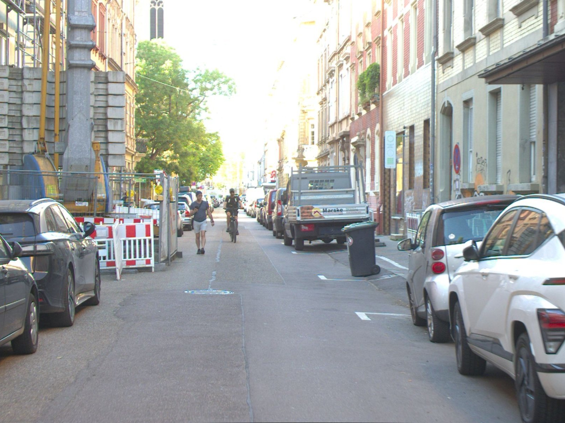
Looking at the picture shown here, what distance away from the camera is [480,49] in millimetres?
28902

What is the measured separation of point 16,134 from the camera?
27985 mm

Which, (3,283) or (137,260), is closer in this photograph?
(3,283)

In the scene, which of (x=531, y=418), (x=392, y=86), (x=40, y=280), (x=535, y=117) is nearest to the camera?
(x=531, y=418)

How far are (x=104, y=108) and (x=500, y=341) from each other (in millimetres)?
20525

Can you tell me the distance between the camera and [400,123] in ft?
143

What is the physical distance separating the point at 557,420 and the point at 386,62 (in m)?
39.5

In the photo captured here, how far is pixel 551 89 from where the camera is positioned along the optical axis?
2230 cm

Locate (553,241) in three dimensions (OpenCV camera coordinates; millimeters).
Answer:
(1823, 201, 8109)

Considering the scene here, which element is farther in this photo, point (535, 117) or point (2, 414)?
point (535, 117)

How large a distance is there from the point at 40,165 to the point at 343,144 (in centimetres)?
3902

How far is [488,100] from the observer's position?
2792 centimetres

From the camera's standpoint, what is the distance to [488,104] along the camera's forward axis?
27.9m

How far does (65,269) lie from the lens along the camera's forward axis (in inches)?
544

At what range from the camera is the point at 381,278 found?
76.1 ft

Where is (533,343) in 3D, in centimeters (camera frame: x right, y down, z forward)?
(165, 87, 795)

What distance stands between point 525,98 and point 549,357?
17.3m

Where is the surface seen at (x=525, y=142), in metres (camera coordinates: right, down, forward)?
(4.88, -1.38, 24.17)

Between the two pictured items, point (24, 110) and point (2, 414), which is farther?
point (24, 110)

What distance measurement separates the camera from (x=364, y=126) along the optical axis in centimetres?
5682

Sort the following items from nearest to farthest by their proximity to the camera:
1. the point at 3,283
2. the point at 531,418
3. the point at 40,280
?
the point at 531,418 < the point at 3,283 < the point at 40,280

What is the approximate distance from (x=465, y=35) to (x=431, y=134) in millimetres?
6074

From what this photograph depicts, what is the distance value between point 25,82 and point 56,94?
3.30 feet
